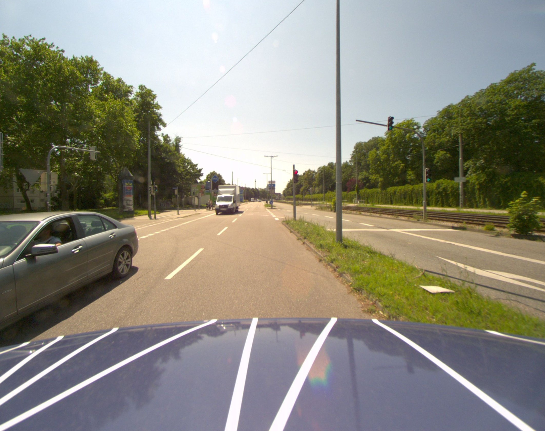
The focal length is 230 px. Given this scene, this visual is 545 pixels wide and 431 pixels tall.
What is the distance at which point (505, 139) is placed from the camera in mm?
21751

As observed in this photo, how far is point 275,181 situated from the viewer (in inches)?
1597

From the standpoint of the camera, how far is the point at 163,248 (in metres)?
8.26

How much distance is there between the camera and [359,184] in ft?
189

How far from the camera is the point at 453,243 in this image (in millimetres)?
8901

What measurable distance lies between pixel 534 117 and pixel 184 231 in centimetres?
3253

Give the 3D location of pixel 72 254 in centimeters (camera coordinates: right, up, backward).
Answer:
(-315, -61, -346)

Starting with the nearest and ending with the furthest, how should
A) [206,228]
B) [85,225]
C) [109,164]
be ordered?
[85,225]
[206,228]
[109,164]

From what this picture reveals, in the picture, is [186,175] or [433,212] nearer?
[433,212]

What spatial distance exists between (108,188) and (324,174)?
63.7 m

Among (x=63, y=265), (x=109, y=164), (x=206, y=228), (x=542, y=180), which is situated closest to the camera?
(x=63, y=265)

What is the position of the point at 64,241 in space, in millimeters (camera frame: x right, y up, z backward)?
(-3485, -431, -3653)

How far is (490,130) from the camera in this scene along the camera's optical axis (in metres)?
24.6

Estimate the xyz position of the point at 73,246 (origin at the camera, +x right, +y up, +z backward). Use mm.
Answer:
(-3976, -605, -4380)

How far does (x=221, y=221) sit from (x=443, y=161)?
35.4 m

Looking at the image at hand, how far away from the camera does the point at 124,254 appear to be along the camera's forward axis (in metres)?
4.95

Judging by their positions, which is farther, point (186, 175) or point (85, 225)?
point (186, 175)

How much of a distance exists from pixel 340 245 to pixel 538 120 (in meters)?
29.6

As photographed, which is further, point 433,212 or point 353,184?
point 353,184

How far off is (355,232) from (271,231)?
4076 mm

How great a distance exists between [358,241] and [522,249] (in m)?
4.72

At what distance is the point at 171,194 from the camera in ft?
154

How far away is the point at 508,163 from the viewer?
2432 cm
